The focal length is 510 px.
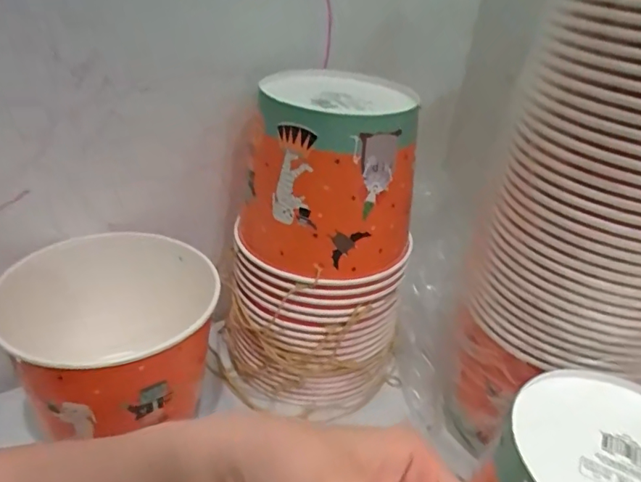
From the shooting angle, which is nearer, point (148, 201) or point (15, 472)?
point (15, 472)

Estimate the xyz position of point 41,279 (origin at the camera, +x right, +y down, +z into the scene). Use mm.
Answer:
(-234, 32, 432)

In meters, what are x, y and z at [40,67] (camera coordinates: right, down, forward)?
(-0.219, -0.136, 0.404)

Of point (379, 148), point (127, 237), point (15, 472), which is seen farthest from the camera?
point (127, 237)

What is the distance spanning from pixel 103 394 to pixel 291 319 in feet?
0.50

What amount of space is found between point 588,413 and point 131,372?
29.2 cm

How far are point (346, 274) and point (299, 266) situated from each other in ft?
0.12

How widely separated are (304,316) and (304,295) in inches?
0.85

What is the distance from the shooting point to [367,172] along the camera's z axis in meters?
0.38

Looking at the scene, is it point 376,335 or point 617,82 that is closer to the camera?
point 617,82

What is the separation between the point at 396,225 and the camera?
1.394 ft

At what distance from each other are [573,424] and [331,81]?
0.32 meters

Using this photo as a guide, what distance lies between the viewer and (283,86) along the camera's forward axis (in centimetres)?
41.7

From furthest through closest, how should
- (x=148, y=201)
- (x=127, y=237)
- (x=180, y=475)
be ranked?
(x=148, y=201) → (x=127, y=237) → (x=180, y=475)

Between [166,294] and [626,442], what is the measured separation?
14.87 inches

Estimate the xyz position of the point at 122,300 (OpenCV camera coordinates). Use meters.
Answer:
(-0.182, 0.055, 0.473)

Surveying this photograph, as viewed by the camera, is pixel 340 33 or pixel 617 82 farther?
pixel 340 33

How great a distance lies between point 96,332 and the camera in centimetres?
46.7

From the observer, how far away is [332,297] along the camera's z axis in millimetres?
422

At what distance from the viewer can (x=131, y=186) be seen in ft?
1.67

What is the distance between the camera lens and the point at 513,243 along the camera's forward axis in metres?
0.36

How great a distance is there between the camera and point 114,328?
47.3cm

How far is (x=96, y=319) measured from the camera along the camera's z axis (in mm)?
466
